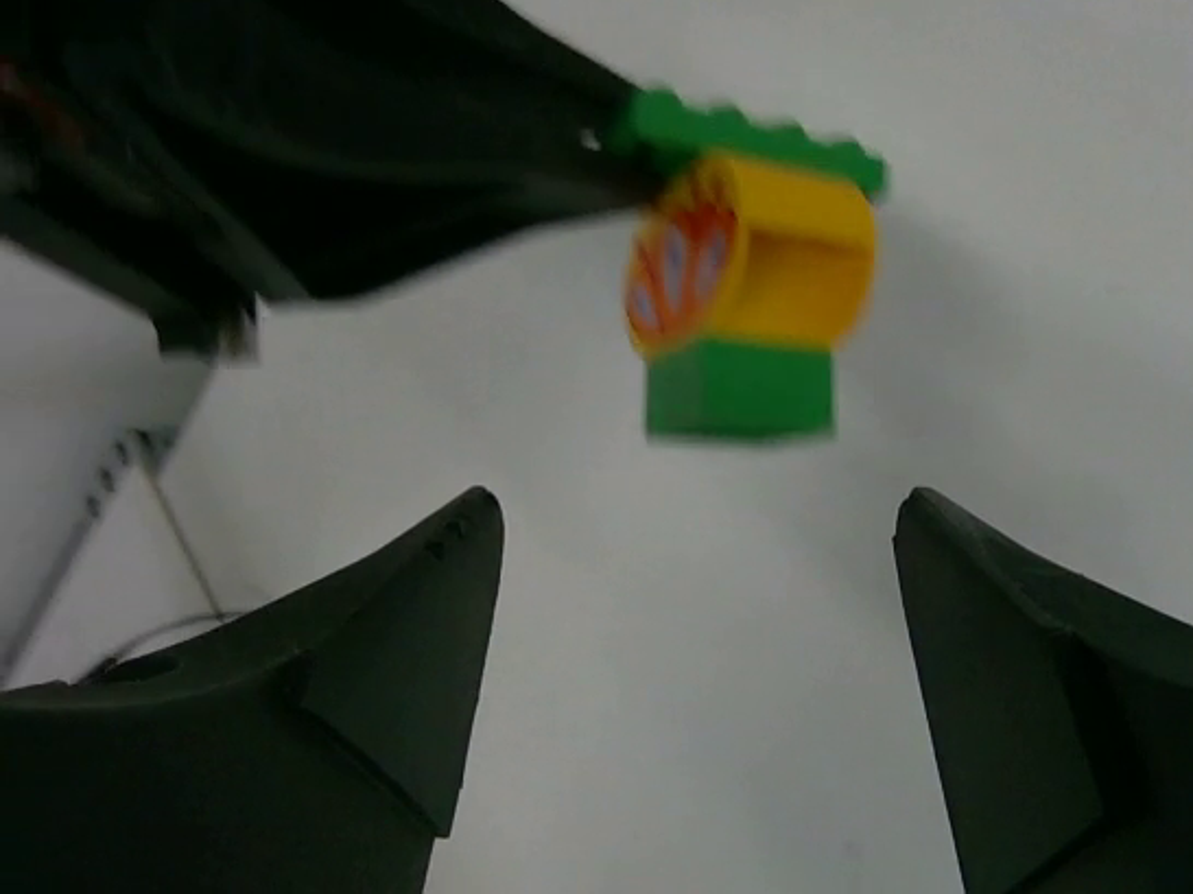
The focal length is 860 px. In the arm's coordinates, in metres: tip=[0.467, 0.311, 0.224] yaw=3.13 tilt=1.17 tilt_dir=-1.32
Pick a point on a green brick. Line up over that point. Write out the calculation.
Green brick: at (722, 390)
Spot straight below the gripper: (1009, 554)
Gap right in the picture: about -0.007 m
Gap up in the picture: about 0.027 m
Picture right, in the arm's axes = (cos(yaw), sin(yaw)) = (cos(3.13), sin(3.13)) = (-1.000, 0.012)
Picture up, in the arm's axes = (-sin(yaw), cos(yaw)) = (-0.012, -1.000)
Move = gap right * picture right + gap up * picture up = -0.007 * (-1.000, 0.012) + 0.027 * (-0.012, -1.000) = (0.007, -0.027) m
Goal = tip + move = (0.467, 0.311) + (0.007, -0.027) = (0.474, 0.284) m
Distance to move = sqrt(0.007^2 + (-0.027)^2) = 0.028 m
Already lined up (within 0.02 m)? 0.028 >= 0.02, so no
